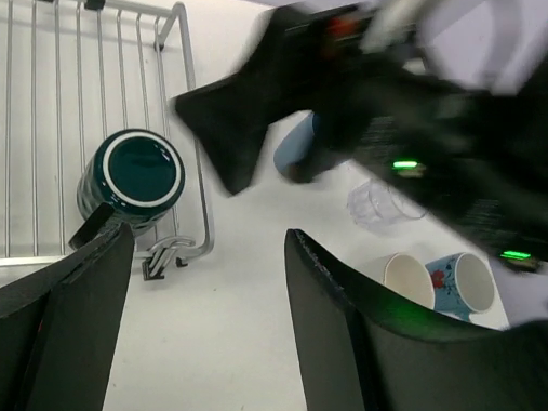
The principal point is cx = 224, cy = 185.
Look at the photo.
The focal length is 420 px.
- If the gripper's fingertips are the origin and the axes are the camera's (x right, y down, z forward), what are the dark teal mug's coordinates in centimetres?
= (-7.1, -3.0, 21.7)
